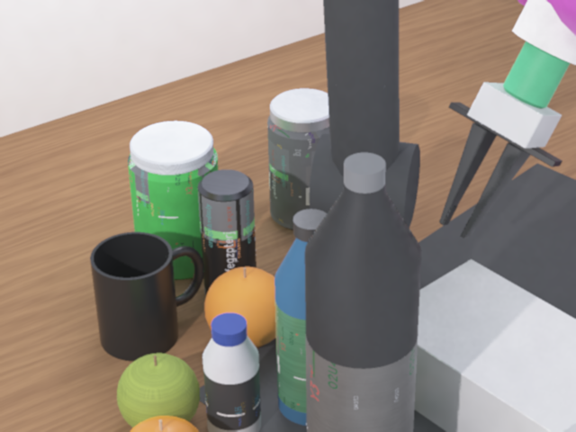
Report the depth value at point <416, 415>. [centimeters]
Approx. 120 cm.
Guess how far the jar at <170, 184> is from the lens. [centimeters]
Approx. 130 cm.
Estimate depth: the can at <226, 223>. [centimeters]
Approx. 127 cm.
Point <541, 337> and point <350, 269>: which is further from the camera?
Point <541, 337>.
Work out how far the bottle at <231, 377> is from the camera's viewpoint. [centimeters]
Approx. 113 cm.
